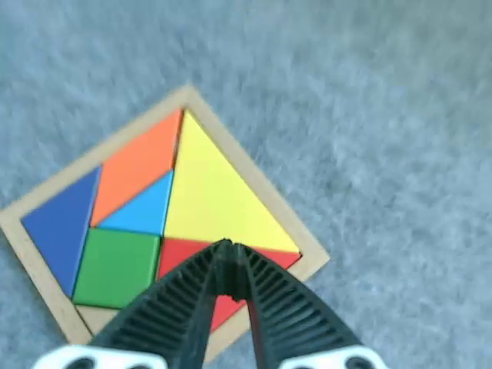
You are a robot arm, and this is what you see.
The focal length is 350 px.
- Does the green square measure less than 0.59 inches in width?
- nope
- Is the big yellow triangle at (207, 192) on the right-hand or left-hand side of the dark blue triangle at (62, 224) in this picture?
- right
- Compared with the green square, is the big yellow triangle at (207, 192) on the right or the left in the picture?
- right
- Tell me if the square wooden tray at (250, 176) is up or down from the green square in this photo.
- up
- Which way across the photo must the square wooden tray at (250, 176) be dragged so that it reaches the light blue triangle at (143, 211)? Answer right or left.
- left
